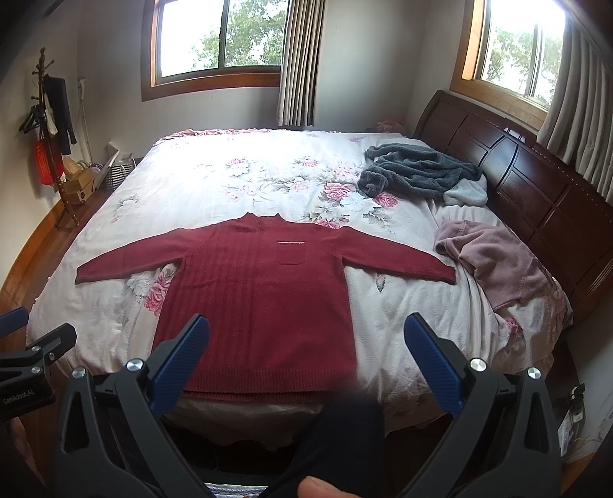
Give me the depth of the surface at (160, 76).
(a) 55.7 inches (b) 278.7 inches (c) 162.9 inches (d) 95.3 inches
a
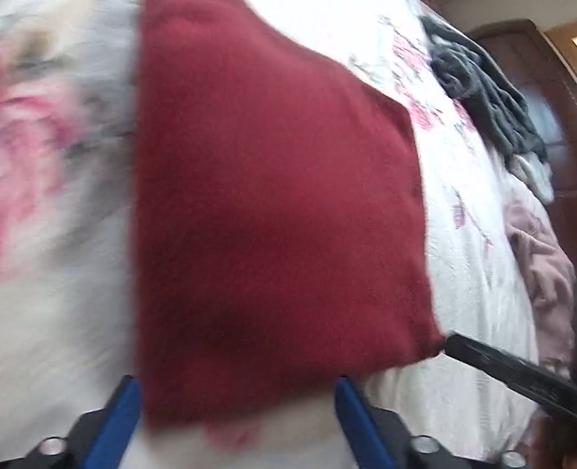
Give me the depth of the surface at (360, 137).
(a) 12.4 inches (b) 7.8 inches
b
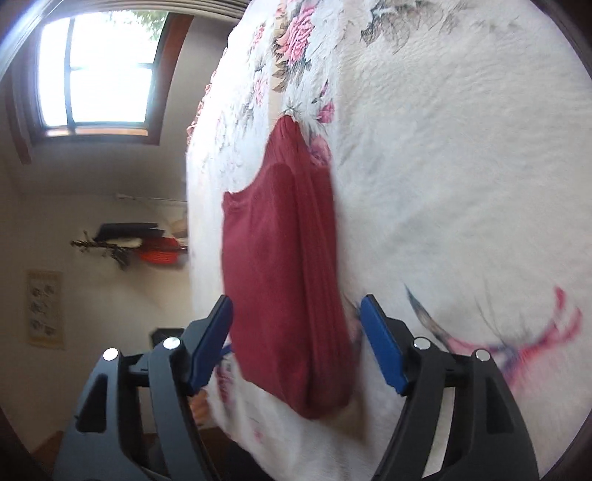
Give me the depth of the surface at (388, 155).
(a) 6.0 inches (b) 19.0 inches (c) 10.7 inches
a
